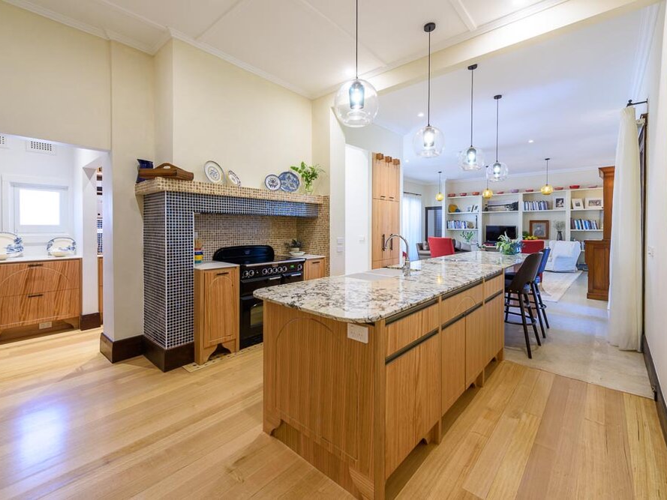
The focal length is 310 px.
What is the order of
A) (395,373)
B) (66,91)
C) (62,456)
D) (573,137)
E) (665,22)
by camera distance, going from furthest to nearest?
(573,137)
(66,91)
(665,22)
(62,456)
(395,373)

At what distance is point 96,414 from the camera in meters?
2.02

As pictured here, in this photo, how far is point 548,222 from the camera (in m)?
9.22

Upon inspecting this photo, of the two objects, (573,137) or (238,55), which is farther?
(573,137)

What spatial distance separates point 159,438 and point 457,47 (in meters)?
3.87

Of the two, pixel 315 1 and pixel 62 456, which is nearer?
pixel 62 456

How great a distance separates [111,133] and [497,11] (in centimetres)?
347

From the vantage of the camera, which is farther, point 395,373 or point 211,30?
point 211,30

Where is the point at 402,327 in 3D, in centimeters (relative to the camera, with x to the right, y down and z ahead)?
(31, 36, 142)

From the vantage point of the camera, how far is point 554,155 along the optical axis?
7445 mm

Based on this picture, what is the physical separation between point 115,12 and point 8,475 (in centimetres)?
323

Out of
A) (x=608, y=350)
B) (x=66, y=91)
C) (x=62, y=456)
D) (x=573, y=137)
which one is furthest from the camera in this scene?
(x=573, y=137)

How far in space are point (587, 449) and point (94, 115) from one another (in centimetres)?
433

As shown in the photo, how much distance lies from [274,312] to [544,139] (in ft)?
22.2

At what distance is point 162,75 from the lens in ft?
9.75

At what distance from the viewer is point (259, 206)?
135 inches

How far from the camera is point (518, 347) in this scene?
3.20 meters

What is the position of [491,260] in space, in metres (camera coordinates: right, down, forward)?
(1.70, 0.11, 3.40)

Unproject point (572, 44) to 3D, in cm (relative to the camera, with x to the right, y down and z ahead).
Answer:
(227, -196, 302)

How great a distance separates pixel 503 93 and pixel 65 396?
5479 mm

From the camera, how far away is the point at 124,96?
115 inches

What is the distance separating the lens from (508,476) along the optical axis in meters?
1.54

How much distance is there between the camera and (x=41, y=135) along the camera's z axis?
2.49 m
